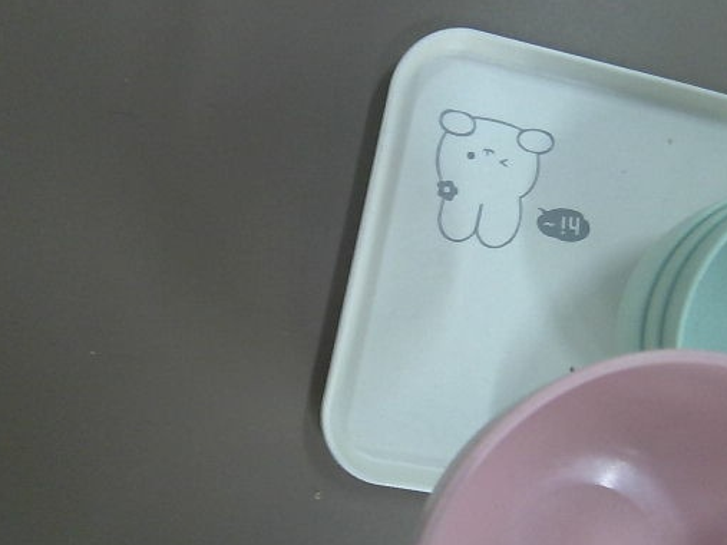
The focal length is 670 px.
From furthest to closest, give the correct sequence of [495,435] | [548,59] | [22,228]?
[548,59] > [22,228] > [495,435]

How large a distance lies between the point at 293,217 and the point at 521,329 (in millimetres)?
126

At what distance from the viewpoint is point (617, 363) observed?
0.603ft

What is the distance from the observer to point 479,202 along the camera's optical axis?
33.0 cm

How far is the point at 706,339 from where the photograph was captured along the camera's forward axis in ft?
1.072

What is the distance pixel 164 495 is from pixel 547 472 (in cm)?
18.7

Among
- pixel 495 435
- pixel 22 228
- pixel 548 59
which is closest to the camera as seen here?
pixel 495 435

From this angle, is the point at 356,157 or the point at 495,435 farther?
the point at 356,157

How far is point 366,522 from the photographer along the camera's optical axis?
0.326 metres

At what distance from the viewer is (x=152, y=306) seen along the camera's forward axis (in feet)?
1.010

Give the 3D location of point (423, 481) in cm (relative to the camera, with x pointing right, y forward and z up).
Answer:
(2.9, 32.5, -10.2)

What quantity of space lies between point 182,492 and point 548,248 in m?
0.214

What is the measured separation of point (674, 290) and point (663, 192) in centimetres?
9.2

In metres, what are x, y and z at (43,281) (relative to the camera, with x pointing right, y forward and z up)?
(-0.145, 0.300, -0.004)

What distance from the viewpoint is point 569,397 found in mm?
192

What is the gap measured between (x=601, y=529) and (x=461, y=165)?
18.0 cm

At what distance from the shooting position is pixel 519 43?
324 mm

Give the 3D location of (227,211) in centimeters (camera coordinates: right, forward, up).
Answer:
(-6.4, 31.3, 2.9)

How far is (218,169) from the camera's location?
31.2 centimetres

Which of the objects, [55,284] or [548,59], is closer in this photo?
[55,284]

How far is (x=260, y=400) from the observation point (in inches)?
12.46

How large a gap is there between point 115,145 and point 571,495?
23.9 cm

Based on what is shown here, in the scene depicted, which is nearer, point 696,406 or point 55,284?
point 696,406
